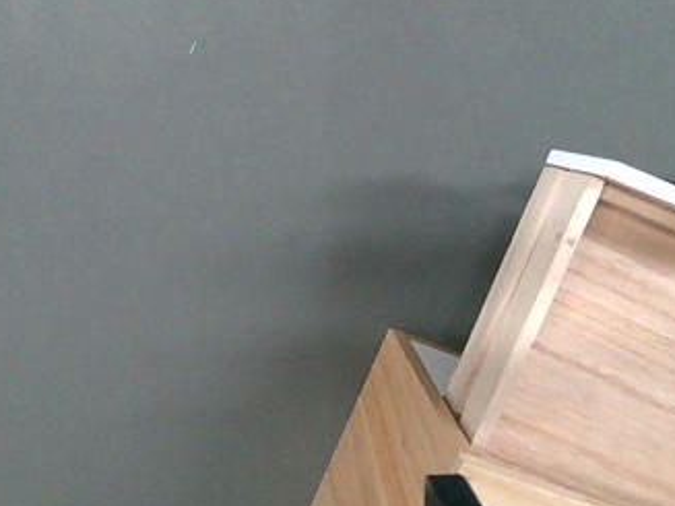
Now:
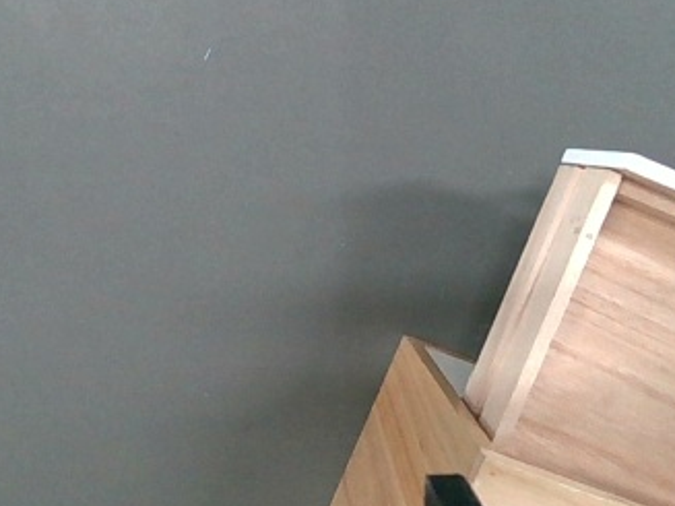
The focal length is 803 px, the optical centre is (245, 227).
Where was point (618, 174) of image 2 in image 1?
[600, 180]
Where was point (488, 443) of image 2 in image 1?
[466, 445]
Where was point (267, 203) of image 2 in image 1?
[253, 197]
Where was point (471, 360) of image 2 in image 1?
[456, 354]
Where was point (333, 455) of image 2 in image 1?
[319, 445]
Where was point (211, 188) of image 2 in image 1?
[197, 183]
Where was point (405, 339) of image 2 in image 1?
[390, 333]
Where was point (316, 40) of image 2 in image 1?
[303, 33]
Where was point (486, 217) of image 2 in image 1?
[472, 212]
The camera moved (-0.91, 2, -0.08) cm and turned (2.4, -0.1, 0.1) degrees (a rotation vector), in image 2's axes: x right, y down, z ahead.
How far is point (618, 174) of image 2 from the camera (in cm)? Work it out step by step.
Match in image 1: (600, 180)
Lens distortion: small
With the camera's turn undone = (600, 180) rotated by (-2.4, 0.1, -0.1) degrees = (601, 213)
Shift in y = 213 - 174 = 39 px
Pixels from centre = 213 - 227 = -14 px
Depth = (focal length * move down - pixels from centre * move ahead) / shift = (803 * 2 - (-14) * (-0.08)) / 39 = (1606 - 1.12) / 39 = 1604.88 / 39 = 41.2 cm
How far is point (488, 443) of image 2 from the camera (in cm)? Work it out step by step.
Match in image 1: (466, 445)
Lens distortion: small
With the camera's turn undone = (466, 445) rotated by (-2.4, 0.1, -0.1) degrees = (471, 481)
Shift in y = 481 - 443 = 38 px
Pixels from centre = 481 - 227 = 254 px
Depth = (focal length * move down - pixels from centre * move ahead) / shift = (803 * 2 - 254 * (-0.08)) / 38 = (1606 - (-20.32)) / 38 = 1626.32 / 38 = 42.8 cm
